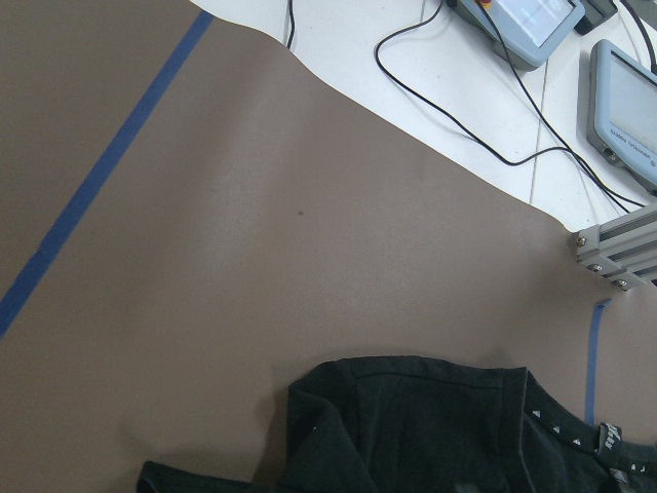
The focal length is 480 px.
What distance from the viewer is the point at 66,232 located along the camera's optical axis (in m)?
0.264

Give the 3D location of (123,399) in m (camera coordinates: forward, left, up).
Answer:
(0.248, 0.107, -0.078)

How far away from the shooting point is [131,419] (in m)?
0.247

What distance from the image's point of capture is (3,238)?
0.250 m

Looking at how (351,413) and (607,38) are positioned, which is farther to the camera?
(607,38)

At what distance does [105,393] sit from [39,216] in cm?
10.3

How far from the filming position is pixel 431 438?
0.314m

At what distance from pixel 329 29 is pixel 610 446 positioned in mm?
500

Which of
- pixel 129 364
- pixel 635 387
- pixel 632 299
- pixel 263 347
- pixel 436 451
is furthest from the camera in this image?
pixel 632 299

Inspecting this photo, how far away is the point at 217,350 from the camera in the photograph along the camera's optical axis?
0.276m

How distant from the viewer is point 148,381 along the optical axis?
256 mm

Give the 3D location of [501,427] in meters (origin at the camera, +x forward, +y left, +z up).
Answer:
(0.336, -0.121, -0.126)

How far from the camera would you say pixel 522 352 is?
0.371 meters

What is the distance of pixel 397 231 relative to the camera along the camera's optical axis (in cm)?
36.1

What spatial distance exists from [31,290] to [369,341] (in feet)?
0.654

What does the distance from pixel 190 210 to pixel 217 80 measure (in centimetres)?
10.3

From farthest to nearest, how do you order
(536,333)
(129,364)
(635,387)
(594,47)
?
(594,47) > (635,387) > (536,333) > (129,364)

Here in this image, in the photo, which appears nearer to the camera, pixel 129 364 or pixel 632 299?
pixel 129 364

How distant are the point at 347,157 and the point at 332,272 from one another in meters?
0.095

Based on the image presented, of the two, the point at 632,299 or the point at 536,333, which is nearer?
the point at 536,333

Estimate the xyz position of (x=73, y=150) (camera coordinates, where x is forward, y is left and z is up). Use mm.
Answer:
(280, 150, 58)

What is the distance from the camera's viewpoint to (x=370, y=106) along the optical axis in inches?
21.31

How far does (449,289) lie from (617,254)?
165mm
